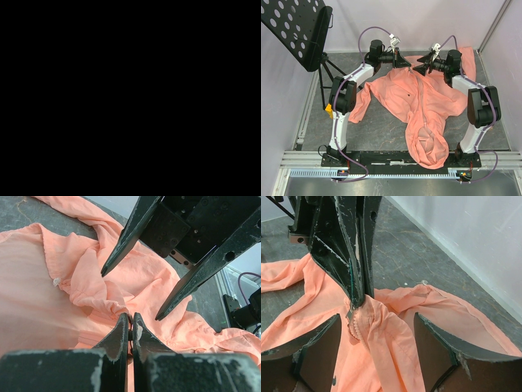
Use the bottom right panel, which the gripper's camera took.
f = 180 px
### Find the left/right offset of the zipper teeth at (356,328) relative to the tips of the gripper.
About 2.1 centimetres to the left.

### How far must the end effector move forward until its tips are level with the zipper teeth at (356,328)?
0.6 centimetres from the fingertips.

